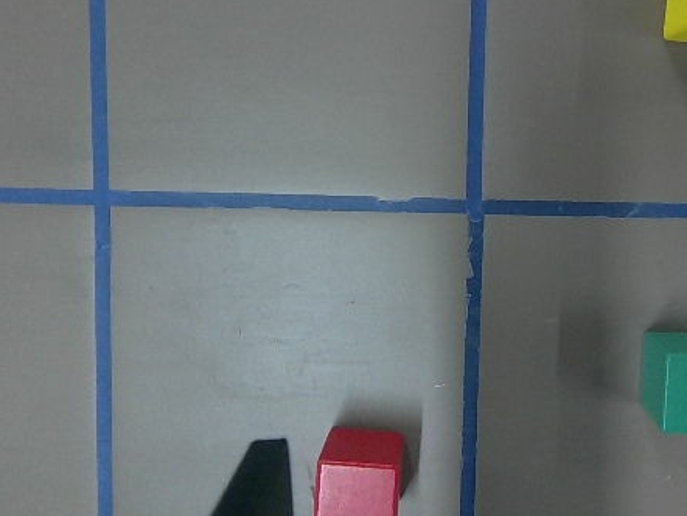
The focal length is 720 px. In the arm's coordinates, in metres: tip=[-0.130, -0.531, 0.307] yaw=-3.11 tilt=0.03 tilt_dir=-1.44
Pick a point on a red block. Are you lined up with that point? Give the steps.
Red block: pixel (359, 465)
Spot straight below the gripper: (469, 244)
Gap right in the image ≈ -0.068 m
Gap up in the image ≈ -0.129 m
Image right, in the arm's axes = (cos(yaw), sin(yaw)) = (cos(-3.11), sin(-3.11)) = (-1.000, -0.032)
Image up, in the arm's axes = (-sin(yaw), cos(yaw)) = (0.032, -1.000)
Move = gap right × image right + gap up × image up = -0.068 × (-1.000, -0.032) + (-0.129) × (0.032, -1.000) = (0.064, 0.131) m
Goal = tip + move = (-0.130, -0.531) + (0.064, 0.131) = (-0.066, -0.400) m
Distance to move = √(0.064² + 0.131²) = 0.146 m
Lined up (within 0.02 m)? 0.146 ≥ 0.02, so no
